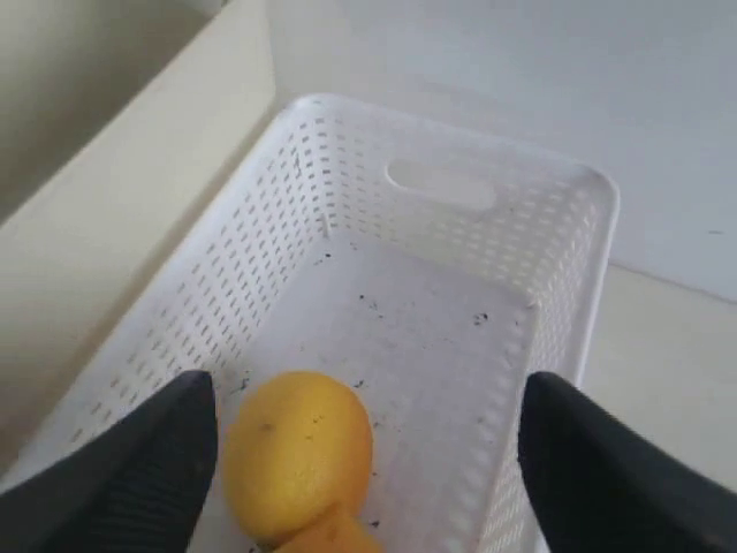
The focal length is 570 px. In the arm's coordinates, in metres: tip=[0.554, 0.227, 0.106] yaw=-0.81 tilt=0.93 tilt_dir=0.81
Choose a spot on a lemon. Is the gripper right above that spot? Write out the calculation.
Lemon: at (297, 452)
Spot straight below the gripper: (384, 514)
Error right in the picture ≈ -0.030 m
Error up in the picture ≈ 0.012 m
Picture right, in the arm's axes = (cos(yaw), sin(yaw)) = (cos(-0.81), sin(-0.81)) = (0.689, -0.724)
Picture up, in the arm's axes = (-sin(yaw), cos(yaw)) = (0.724, 0.689)
Move = error right * picture right + error up * picture up = -0.030 * (0.689, -0.724) + 0.012 * (0.724, 0.689) = (-0.012, 0.030) m
Target = tip + move = (0.554, 0.227) + (-0.012, 0.030) = (0.542, 0.257) m
Distance to move = sqrt((-0.012)^2 + 0.030^2) = 0.032 m
Lined up (within 0.02 m)? 0.032 >= 0.02, so no
